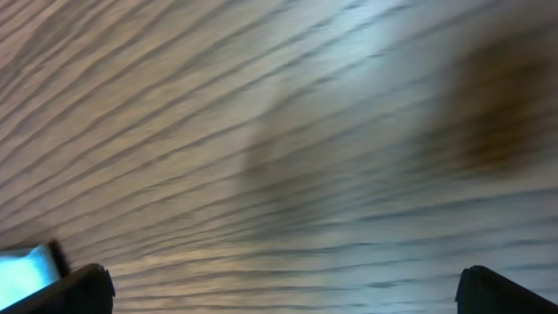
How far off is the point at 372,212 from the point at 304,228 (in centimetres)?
2.9

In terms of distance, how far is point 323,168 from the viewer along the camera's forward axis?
0.138 meters

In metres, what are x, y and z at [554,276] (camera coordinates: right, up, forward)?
(0.091, -0.040, 0.121)

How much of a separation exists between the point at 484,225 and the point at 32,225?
0.747 ft

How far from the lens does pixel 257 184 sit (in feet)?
0.494

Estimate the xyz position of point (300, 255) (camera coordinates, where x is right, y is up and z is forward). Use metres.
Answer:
(0.009, -0.041, 0.154)

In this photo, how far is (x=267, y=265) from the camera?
0.161m

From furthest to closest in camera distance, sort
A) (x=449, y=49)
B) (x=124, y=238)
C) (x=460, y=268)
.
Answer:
(x=124, y=238)
(x=460, y=268)
(x=449, y=49)

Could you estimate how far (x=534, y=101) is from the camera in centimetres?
10.8

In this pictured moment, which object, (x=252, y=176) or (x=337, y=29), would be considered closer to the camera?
(x=337, y=29)

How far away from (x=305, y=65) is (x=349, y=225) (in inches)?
2.44

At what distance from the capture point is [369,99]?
0.125 meters

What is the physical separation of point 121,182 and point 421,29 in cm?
14.4

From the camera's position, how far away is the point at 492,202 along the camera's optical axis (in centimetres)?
12.1

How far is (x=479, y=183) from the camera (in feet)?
0.395

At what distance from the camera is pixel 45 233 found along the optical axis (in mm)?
210

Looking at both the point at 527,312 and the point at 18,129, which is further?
the point at 18,129

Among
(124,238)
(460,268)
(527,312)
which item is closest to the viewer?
(527,312)

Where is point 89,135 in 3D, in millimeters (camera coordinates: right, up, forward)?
(-89, 10, 175)

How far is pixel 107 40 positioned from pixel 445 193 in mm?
145

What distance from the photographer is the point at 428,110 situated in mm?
119
